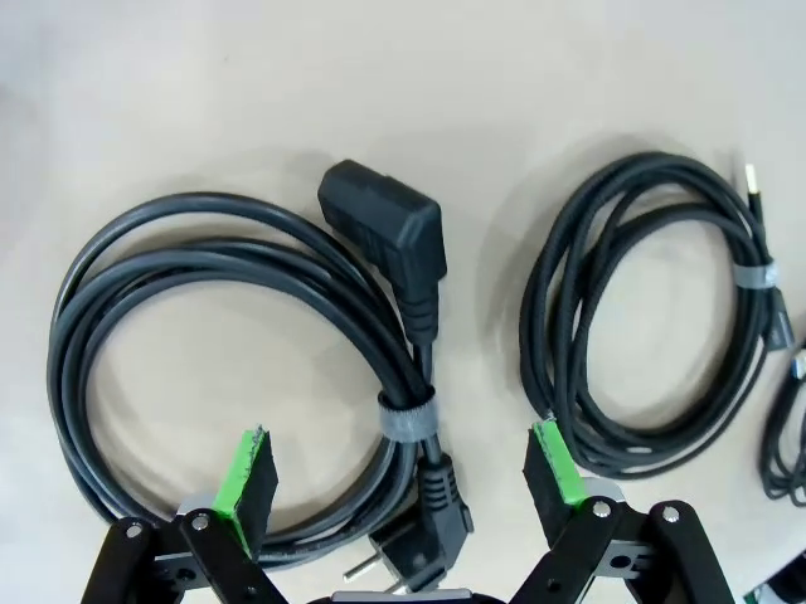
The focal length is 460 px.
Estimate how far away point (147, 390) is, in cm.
15.1
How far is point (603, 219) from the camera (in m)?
0.156
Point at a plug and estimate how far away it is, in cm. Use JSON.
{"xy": [387, 219], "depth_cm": 11.6}
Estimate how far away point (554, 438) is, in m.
0.123
